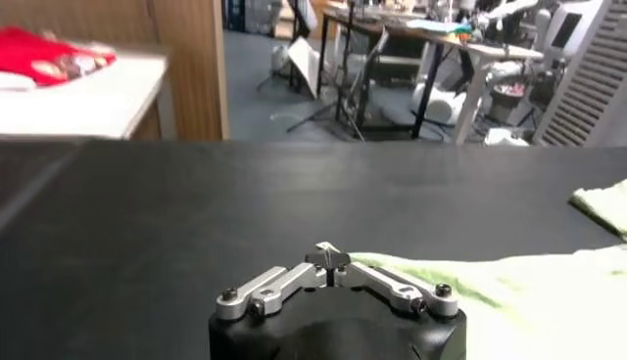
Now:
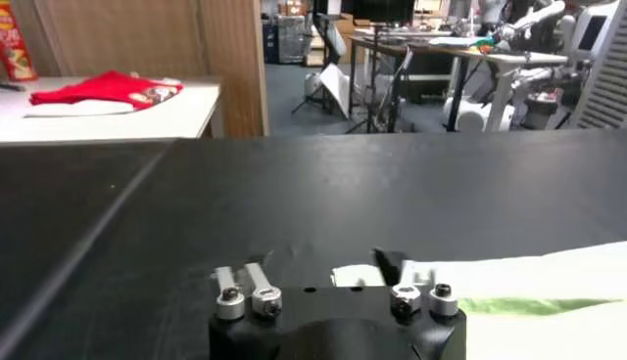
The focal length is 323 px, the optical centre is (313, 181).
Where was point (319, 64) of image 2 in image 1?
[288, 36]
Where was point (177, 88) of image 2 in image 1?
[107, 59]
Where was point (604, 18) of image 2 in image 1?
[580, 16]
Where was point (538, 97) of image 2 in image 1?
[503, 89]
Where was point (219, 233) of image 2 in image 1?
[123, 332]
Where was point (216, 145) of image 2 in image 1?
[144, 147]
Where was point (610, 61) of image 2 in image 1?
[587, 62]
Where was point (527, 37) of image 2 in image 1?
[499, 28]
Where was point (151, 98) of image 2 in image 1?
[66, 71]
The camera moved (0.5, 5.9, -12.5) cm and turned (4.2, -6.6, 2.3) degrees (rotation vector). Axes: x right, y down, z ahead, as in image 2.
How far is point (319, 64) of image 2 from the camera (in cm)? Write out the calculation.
Match in image 1: (288, 36)
Lens distortion: small
Without the rotation = (288, 36) rotated by (-4.2, 6.6, -2.3) degrees = (320, 64)
Shift in x = 320 - 319 = 1 px, too small to triangulate
Depth ≈ 572.2 cm
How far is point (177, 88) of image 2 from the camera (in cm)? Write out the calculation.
Match in image 1: (107, 59)
Lens distortion: small
Without the rotation = (107, 59) rotated by (-4.2, 6.6, -2.3) degrees = (156, 99)
Shift in x = 156 - 177 = -21 px
Pixels from centre = 156 - 313 = -157 px
Depth = (focal length · move right - pixels from centre · move ahead) / shift = (323 · 0.5 - (-157) · (-12.5)) / (-21) = (161.5 - 1962.5) / (-21) = -1801 / (-21) = 85.8 cm
